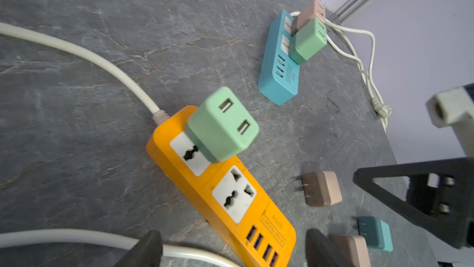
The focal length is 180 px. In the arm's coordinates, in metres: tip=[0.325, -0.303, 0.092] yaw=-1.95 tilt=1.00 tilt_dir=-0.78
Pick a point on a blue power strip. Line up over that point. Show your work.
Blue power strip: at (276, 70)
Where the gripper would land: (180, 236)
Offset right in the image ≈ 0.099 m
Offset up in the image ≈ 0.184 m
Image right, in the arm's axes = (cos(yaw), sin(yaw)) = (cos(-1.95), sin(-1.95)) = (-0.370, -0.929)
Image up, in the arm's axes = (-sin(yaw), cos(yaw)) = (0.929, -0.370)
Move = offset right × image right + offset up × image up = 0.099 × (-0.370, -0.929) + 0.184 × (0.929, -0.370) = (0.134, -0.160) m
Target = tip + move = (0.325, -0.303) + (0.134, -0.160) = (0.459, -0.463) m
Length of the move = √(0.134² + (-0.160)²) = 0.209 m
Already lined up (within 0.02 m)? 0.209 ≥ 0.02, so no
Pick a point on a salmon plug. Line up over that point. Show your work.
Salmon plug: at (311, 13)
Where the gripper would land: (180, 236)
Offset right in the image ≈ 0.138 m
Offset up in the image ≈ 0.267 m
Image right, in the arm's axes = (cos(yaw), sin(yaw)) = (cos(-1.95), sin(-1.95)) = (-0.370, -0.929)
Image up, in the arm's axes = (-sin(yaw), cos(yaw)) = (0.929, -0.370)
Move = offset right × image right + offset up × image up = 0.138 × (-0.370, -0.929) + 0.267 × (0.929, -0.370) = (0.197, -0.227) m
Target = tip + move = (0.325, -0.303) + (0.197, -0.227) = (0.522, -0.530) m
Length of the move = √(0.197² + (-0.227)²) = 0.301 m
Already lined up (within 0.02 m)? 0.301 ≥ 0.02, so no
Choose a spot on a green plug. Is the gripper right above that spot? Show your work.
Green plug: at (220, 127)
Where the gripper would land: (180, 236)
Offset right in the image ≈ -0.006 m (measured parallel to the ground, though from here the point appears right of the landing spot)
Offset up in the image ≈ 0.061 m
Image right, in the arm's axes = (cos(yaw), sin(yaw)) = (cos(-1.95), sin(-1.95)) = (-0.370, -0.929)
Image up, in the arm's axes = (-sin(yaw), cos(yaw)) = (0.929, -0.370)
Move = offset right × image right + offset up × image up = -0.006 × (-0.370, -0.929) + 0.061 × (0.929, -0.370) = (0.059, -0.017) m
Target = tip + move = (0.325, -0.303) + (0.059, -0.017) = (0.384, -0.320) m
Length of the move = √(0.059² + (-0.017)²) = 0.061 m
Lined up (within 0.02 m)? 0.061 ≥ 0.02, so no
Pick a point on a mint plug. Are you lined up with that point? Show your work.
Mint plug: at (308, 41)
Where the gripper would land: (180, 236)
Offset right in the image ≈ 0.128 m
Offset up in the image ≈ 0.217 m
Image right, in the arm's axes = (cos(yaw), sin(yaw)) = (cos(-1.95), sin(-1.95)) = (-0.370, -0.929)
Image up, in the arm's axes = (-sin(yaw), cos(yaw)) = (0.929, -0.370)
Move = offset right × image right + offset up × image up = 0.128 × (-0.370, -0.929) + 0.217 × (0.929, -0.370) = (0.154, -0.199) m
Target = tip + move = (0.325, -0.303) + (0.154, -0.199) = (0.479, -0.502) m
Length of the move = √(0.154² + (-0.199)²) = 0.252 m
Lined up (within 0.02 m)? 0.252 ≥ 0.02, so no
